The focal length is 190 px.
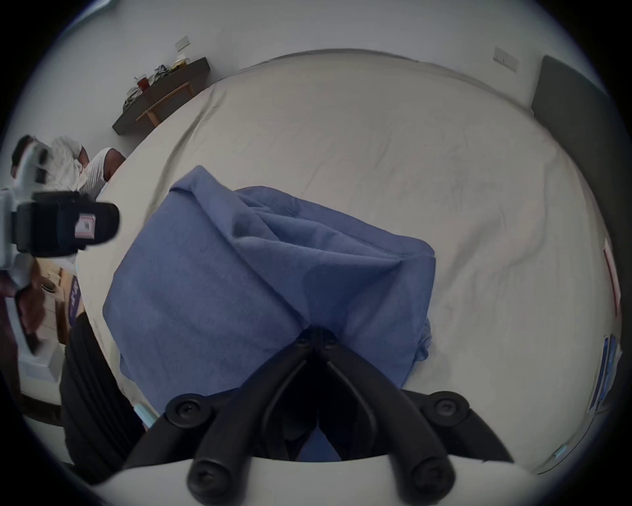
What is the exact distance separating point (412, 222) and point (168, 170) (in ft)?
1.320

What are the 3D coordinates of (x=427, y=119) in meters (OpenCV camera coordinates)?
(0.182, -0.219, 0.218)

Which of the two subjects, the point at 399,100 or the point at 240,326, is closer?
the point at 240,326

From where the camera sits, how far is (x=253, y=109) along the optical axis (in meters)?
0.306

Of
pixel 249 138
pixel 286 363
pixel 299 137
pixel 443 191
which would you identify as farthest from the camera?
pixel 249 138

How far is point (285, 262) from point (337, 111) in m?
0.277

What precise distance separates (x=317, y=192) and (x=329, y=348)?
0.136 m

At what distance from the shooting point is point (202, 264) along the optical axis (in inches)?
4.57

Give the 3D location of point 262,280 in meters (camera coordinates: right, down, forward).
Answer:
(-0.033, 0.017, 0.113)

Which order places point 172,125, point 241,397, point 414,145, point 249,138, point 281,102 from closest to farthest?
point 241,397 → point 414,145 → point 249,138 → point 281,102 → point 172,125

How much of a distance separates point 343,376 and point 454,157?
26.1cm

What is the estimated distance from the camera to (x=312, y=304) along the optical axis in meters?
0.110

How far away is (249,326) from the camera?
0.106 m

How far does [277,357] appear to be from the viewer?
7.9cm

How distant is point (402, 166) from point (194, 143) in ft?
1.248

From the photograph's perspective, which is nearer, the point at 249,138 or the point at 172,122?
the point at 249,138

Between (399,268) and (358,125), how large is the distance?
0.716 ft

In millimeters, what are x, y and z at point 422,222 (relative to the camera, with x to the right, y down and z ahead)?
(92, -26, 144)

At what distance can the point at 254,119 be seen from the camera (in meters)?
0.276

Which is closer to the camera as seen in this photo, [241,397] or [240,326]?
[241,397]

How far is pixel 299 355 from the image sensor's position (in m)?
0.081

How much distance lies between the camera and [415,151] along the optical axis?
18.3cm

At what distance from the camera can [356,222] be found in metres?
0.151
